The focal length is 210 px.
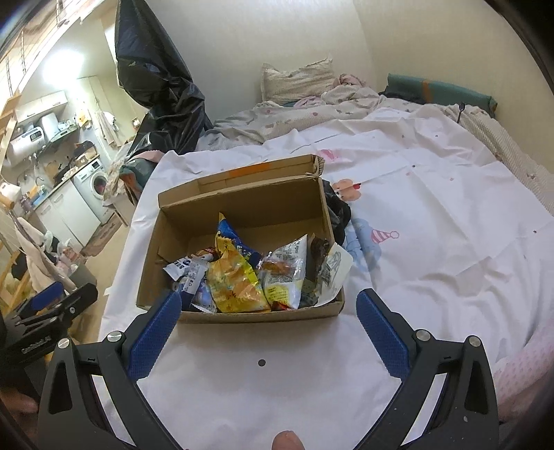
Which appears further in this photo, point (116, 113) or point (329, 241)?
point (116, 113)

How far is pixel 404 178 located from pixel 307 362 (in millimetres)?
420

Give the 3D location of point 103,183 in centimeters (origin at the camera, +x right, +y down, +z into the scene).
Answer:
(-227.5, -65.1, 224.5)

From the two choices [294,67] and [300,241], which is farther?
[294,67]

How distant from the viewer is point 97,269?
149.9 centimetres

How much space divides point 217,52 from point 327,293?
177.5 centimetres

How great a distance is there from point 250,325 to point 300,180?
224 mm

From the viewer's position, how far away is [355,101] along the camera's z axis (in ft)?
2.964

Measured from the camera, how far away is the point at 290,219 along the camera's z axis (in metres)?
0.381

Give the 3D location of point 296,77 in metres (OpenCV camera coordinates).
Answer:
(0.204, -1.118, 1.254)

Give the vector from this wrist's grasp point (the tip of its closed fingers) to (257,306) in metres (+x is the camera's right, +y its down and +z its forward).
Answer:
(-0.015, 0.059, 0.128)

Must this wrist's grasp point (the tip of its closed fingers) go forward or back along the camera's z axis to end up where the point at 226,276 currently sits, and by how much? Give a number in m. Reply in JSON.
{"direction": "forward", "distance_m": 0.134}

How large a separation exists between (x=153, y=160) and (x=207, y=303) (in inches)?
22.63

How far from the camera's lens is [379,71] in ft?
3.933

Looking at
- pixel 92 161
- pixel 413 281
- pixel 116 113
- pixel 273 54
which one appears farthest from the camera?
pixel 116 113

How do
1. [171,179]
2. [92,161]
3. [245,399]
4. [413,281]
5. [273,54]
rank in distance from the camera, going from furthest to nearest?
1. [92,161]
2. [273,54]
3. [171,179]
4. [413,281]
5. [245,399]

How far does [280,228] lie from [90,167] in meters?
3.050

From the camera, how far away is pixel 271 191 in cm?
32.1

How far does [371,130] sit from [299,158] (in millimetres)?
413

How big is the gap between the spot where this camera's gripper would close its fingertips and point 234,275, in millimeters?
146

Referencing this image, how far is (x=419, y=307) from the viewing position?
0.224 metres

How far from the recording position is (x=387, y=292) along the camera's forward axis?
262 millimetres

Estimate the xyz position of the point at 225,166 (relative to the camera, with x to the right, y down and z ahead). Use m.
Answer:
(-0.161, -0.244, 0.777)

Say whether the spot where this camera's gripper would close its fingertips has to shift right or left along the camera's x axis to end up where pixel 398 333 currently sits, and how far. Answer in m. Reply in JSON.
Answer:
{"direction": "right", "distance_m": 0.050}

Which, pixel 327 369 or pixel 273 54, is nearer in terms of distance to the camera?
pixel 327 369

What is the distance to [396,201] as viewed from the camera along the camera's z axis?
0.369 meters

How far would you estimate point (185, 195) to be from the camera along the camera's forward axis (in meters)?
0.445
